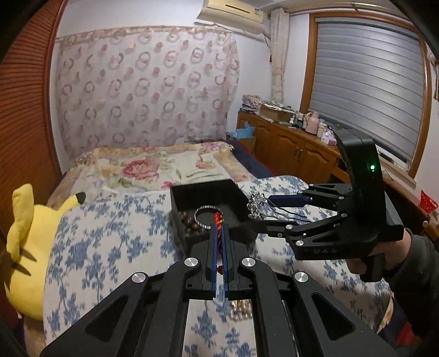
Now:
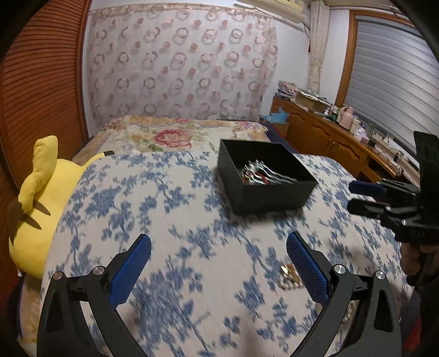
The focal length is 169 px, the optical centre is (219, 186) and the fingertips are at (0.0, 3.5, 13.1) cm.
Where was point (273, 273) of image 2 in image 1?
[224, 307]
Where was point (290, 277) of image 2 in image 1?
[239, 310]
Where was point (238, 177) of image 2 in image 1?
[181, 229]
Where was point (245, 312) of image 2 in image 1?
[201, 341]
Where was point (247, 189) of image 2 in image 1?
[189, 239]
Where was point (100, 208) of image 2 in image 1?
[76, 260]
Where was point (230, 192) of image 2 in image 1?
[181, 238]
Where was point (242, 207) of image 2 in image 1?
[191, 252]
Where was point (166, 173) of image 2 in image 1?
[127, 223]
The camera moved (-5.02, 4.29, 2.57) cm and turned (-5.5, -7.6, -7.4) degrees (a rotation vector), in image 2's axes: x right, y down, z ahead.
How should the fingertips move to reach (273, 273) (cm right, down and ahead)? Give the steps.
In image 1: (224, 307)
Lens distortion: too large to triangulate
Depth ~ 17.0 cm
Right of the camera ~ 6.3 cm
Down from the camera ~ 10.0 cm
From the fingertips = (right, down, depth) - fingertips = (6.3, 10.0, 17.0) - (0.0, 3.5, 13.1) = (6.3, 6.5, 3.9) cm
Between the fingers? no
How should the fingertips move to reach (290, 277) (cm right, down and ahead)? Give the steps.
In image 1: (239, 310)
Lens distortion: too large to triangulate
Depth ~ 16.6 cm
Right of the camera ~ 8.4 cm
Down from the camera ~ 10.6 cm
From the fingertips = (right, down, depth) - fingertips = (8.4, 10.6, 16.6) - (0.0, 3.5, 13.1) = (8.4, 7.1, 3.5) cm
Between the fingers? no
